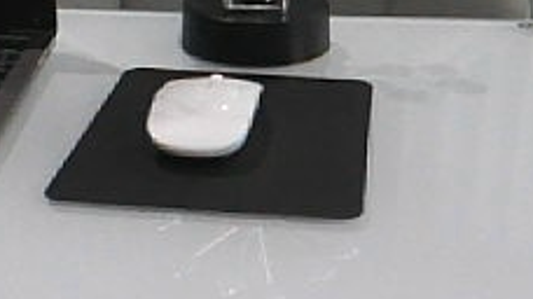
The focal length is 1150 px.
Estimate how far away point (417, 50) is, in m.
0.82
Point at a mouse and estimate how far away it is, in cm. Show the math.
Location: (202, 115)
Endpoints: (153, 105), (249, 125)
Span in the image = sqrt((249 - 153)**2 + (125 - 105)**2) = 98 px
Physical span ~ 5.7 cm
Depth = focal length * physical span / span in the image = 1150 * 5.7 / 98 = 66.9 cm
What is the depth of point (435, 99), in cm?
73.3
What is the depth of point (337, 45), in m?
0.83
